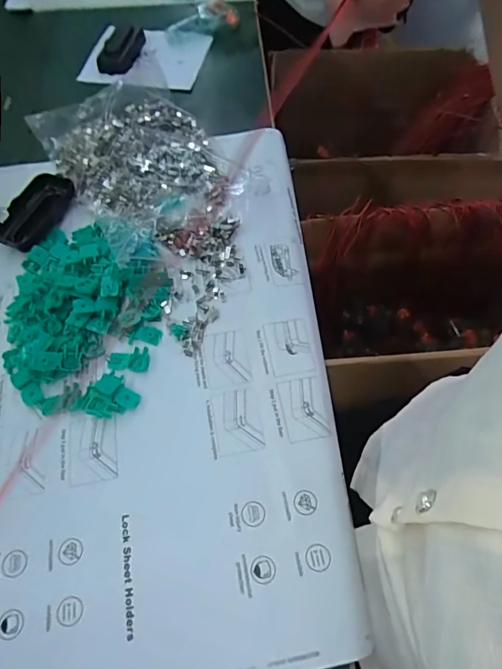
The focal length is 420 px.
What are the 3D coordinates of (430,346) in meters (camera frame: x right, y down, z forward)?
(0.372, 0.025, 0.878)

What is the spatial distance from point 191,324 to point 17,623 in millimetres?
288

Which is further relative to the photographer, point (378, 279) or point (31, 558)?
point (378, 279)

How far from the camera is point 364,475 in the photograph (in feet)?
1.449

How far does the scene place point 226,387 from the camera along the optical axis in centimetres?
41.4

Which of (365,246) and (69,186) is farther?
(365,246)

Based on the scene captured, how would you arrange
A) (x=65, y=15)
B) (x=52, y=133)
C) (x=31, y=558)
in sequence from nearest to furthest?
(x=31, y=558), (x=52, y=133), (x=65, y=15)

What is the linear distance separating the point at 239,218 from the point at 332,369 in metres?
0.241

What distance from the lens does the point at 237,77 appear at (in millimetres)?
635

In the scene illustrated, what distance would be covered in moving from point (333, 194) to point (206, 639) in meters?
0.749

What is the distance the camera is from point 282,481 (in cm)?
37.3

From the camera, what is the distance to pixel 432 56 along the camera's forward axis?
891mm

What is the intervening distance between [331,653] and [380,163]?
746 mm

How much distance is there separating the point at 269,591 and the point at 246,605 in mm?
20

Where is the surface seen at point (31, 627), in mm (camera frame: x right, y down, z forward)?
(-170, 227, 329)

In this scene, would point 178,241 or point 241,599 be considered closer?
point 241,599

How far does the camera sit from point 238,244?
492mm

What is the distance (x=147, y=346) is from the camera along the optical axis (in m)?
0.435

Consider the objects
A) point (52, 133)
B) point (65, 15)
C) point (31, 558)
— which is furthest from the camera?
point (65, 15)

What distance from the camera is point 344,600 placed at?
331 mm

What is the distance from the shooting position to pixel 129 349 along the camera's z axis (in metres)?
0.436

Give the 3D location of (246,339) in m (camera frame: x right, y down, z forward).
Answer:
(-0.005, 0.005, 0.440)

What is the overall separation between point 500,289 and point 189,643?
2.450 ft
